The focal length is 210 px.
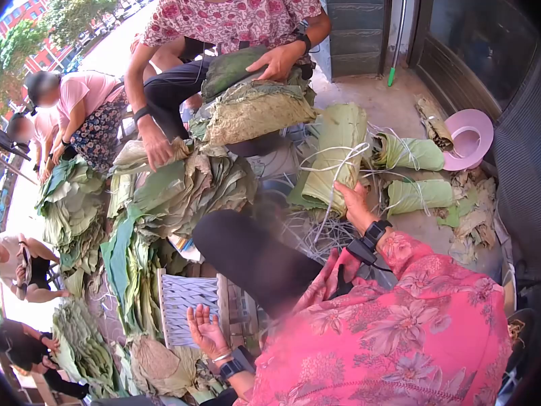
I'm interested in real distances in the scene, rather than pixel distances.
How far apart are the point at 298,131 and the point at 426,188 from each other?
1.929 feet

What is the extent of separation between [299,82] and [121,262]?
0.854 meters

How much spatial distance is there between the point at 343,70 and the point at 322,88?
148 mm

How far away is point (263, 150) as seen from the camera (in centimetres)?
88.8

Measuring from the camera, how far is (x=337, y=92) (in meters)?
0.848

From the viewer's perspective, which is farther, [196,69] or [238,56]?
[196,69]

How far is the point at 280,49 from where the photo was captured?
0.403m

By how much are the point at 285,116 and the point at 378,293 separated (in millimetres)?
409

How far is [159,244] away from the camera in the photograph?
678 mm

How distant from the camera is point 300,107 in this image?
16.89 inches

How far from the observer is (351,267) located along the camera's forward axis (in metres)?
0.409

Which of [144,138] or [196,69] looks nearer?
[144,138]

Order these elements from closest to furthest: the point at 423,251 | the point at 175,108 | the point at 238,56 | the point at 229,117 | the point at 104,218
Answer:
the point at 423,251
the point at 229,117
the point at 238,56
the point at 175,108
the point at 104,218

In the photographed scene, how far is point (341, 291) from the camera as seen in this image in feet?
1.172

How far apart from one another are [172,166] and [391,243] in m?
0.705

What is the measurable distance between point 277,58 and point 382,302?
1.715ft

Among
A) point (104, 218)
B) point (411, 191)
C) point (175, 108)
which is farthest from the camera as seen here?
point (104, 218)

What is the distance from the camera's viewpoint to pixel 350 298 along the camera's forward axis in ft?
0.984

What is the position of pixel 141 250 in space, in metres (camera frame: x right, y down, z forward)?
(-0.456, 0.175, 0.626)

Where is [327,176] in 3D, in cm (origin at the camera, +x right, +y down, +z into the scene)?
(14.5, -6.6, 51.3)

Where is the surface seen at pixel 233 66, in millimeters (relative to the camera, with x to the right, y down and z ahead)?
(-102, -384, 490)

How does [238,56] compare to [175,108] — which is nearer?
[238,56]

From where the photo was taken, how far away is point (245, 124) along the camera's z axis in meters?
0.406
